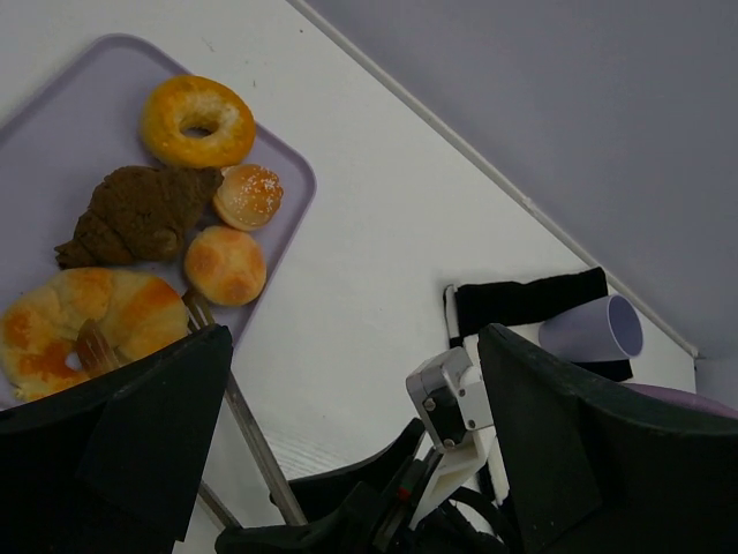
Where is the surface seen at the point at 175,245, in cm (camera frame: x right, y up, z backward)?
(-14.3, 2.8, -32.8)

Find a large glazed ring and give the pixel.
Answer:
(145, 314)

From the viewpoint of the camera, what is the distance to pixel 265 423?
0.37 m

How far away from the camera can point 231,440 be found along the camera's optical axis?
0.35 m

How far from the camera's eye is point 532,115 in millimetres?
586

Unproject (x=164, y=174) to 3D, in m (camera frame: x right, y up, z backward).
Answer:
(-0.149, 0.077, -0.320)

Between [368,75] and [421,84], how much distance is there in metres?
0.08

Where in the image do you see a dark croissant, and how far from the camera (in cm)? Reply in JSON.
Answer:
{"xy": [138, 216], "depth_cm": 31.2}

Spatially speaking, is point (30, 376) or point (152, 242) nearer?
point (30, 376)

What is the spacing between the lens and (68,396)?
87mm

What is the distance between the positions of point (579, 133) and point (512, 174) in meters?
0.11

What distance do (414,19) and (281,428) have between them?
1.566 feet

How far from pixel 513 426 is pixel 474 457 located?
97 mm

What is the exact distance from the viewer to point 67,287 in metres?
0.28

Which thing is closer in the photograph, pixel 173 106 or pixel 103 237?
pixel 103 237

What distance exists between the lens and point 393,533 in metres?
0.19

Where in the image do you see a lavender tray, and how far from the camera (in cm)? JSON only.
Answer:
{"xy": [69, 127], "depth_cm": 34.6}

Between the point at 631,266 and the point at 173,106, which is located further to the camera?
the point at 631,266

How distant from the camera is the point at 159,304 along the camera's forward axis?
11.74 inches

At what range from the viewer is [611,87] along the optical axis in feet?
1.72
